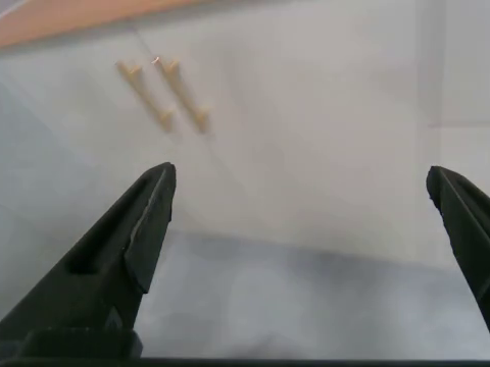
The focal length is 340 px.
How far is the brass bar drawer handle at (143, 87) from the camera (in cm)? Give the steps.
True span: about 12.1 cm
Edge pixels: (126, 65), (170, 122)
Span in pixels = sqrt((170 - 126)^2 + (122 - 65)^2) = 72 px
Distance = focal length * true span / span in pixels = 340 * 12.1 / 72 = 57.1 cm
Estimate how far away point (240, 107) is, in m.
0.55
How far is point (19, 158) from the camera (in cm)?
75.0
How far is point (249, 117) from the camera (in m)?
0.56
